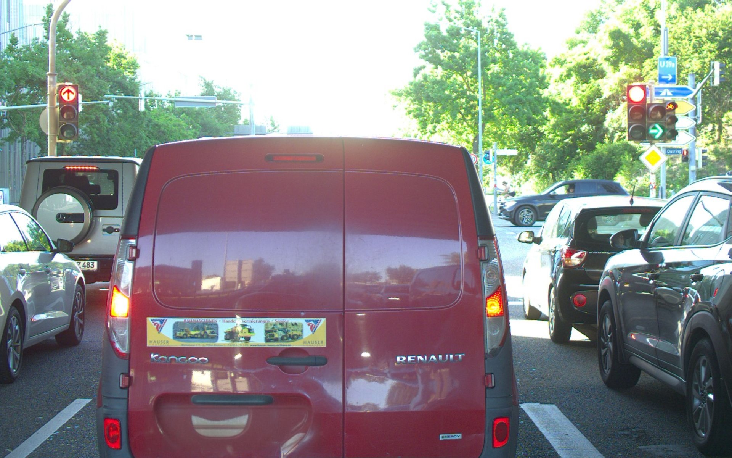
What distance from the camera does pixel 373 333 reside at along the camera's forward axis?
510 cm

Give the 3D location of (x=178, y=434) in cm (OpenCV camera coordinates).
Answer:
(-71, 81, 506)

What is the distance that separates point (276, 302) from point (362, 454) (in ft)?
2.21

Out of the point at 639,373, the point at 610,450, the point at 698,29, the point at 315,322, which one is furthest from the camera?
the point at 698,29

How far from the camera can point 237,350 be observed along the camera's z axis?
511 cm

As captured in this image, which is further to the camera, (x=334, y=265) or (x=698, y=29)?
(x=698, y=29)

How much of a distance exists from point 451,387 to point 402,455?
1.06 ft

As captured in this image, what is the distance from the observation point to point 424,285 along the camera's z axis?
511 cm

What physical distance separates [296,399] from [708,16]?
69.2 metres

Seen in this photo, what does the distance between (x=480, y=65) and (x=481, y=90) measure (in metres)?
4.60

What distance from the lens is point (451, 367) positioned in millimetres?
5109

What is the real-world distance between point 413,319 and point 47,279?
671 cm

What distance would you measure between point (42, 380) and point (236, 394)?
602 centimetres

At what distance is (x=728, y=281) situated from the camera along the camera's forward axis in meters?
7.33

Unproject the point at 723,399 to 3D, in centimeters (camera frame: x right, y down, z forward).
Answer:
(202, 97, 734)

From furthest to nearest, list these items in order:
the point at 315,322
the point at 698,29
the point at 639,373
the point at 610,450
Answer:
1. the point at 698,29
2. the point at 639,373
3. the point at 610,450
4. the point at 315,322

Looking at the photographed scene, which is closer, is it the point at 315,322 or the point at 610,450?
the point at 315,322

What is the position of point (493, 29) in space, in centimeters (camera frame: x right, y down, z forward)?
(724, -1078, 7291)

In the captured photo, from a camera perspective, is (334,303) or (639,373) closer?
(334,303)

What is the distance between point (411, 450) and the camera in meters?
5.09

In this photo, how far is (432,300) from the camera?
510cm

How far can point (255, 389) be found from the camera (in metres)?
5.07

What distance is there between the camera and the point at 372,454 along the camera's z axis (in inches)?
199
